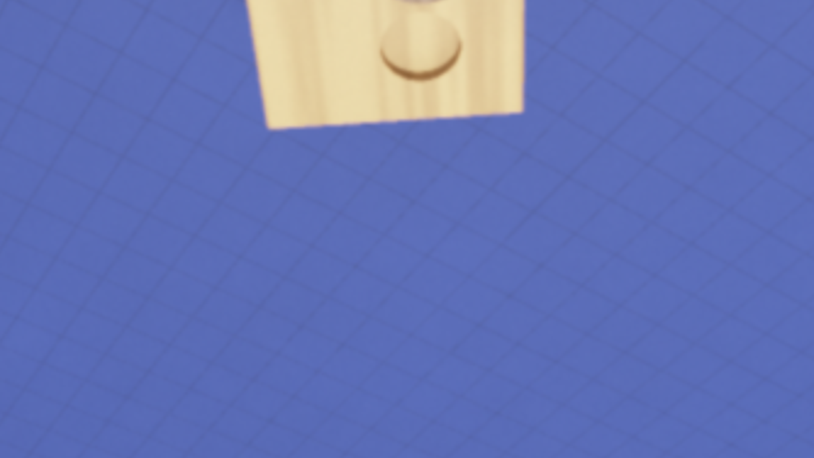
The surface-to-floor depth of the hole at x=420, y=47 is 0.4 centimetres.
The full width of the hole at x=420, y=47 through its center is 1.7 centimetres.
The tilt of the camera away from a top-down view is 42 degrees.
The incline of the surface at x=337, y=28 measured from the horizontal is 0 degrees.
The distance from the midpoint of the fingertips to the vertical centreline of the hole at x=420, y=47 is 5.4 centimetres.
